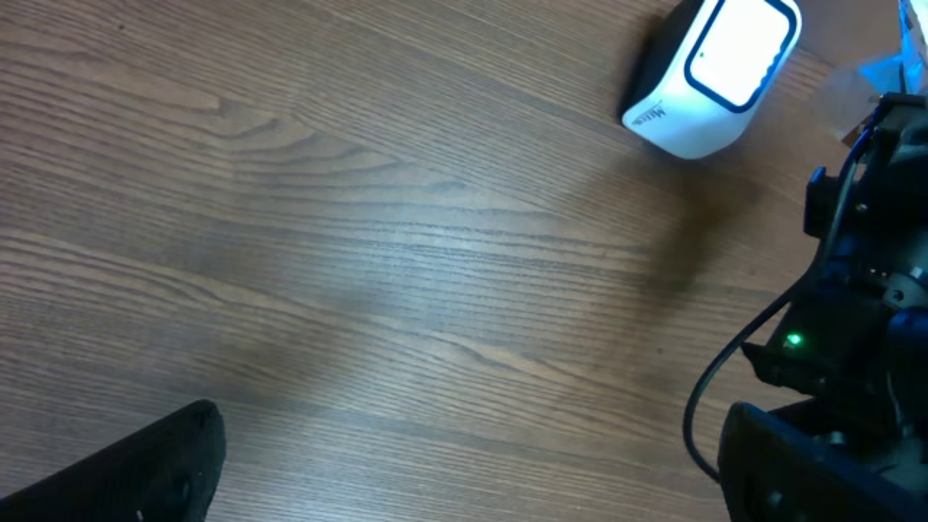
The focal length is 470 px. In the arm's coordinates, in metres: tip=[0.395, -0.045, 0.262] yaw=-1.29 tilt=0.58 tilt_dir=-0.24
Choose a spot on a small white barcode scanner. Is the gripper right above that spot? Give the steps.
Small white barcode scanner: at (719, 45)
Spot straight below the gripper: (353, 318)
Gap right in the picture ≈ 0.267 m
Gap up in the picture ≈ 0.214 m
Picture right, in the arm's axes = (cos(yaw), sin(yaw)) = (cos(-1.29), sin(-1.29)) = (0.277, -0.961)
Picture up, in the arm's axes = (-sin(yaw), cos(yaw)) = (0.961, 0.277)
Move = gap right × picture right + gap up × picture up = 0.267 × (0.277, -0.961) + 0.214 × (0.961, 0.277) = (0.280, -0.197) m
Target = tip + move = (0.395, -0.045) + (0.280, -0.197) = (0.675, -0.242) m
Length of the move = √(0.280² + (-0.197)²) = 0.342 m
Lined up (within 0.02 m)? 0.342 ≥ 0.02, so no
